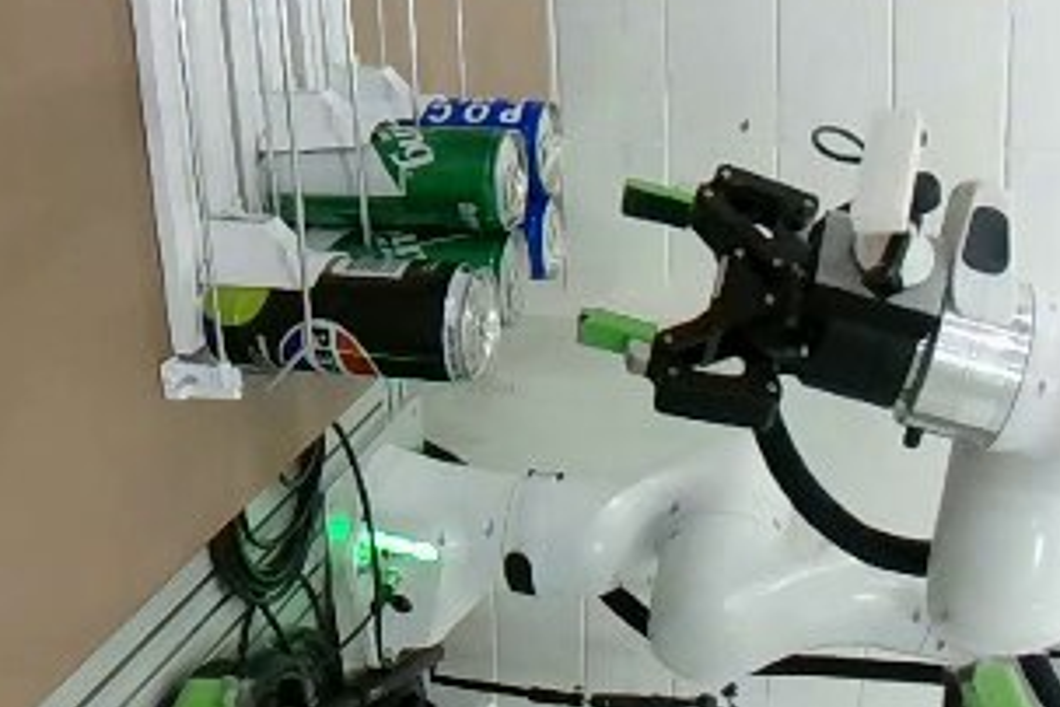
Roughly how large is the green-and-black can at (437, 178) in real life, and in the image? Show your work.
Actual size ≈ 13.0 cm
Endpoints: (274, 178), (526, 178)
Size in pixels = 526 - 274 = 252 px
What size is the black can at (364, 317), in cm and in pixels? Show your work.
Actual size ≈ 13.7 cm
Endpoints: (210, 311), (501, 323)
Size in pixels = √((501 - 210)² + (323 - 311)²) = 291 px
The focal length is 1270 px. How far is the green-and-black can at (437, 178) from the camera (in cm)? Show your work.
Distance from the camera = focal length × actual size / size in pixels = 1270 × 13.0 / 252 = 65.5 cm
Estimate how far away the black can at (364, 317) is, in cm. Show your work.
Distance from the camera = focal length × actual size / size in pixels = 1270 × 13.7 / 291 = 59.8 cm
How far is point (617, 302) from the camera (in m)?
2.223
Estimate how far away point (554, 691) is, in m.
2.318
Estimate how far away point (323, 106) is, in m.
0.698
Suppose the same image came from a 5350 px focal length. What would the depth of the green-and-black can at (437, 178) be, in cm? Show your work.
Distance from the camera = focal length × actual size / size in pixels = 5350 × 13.0 / 252 = 276.0 cm
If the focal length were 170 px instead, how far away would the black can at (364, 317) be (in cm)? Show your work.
Distance from the camera = focal length × actual size / size in pixels = 170 × 13.7 / 291 = 8.0 cm
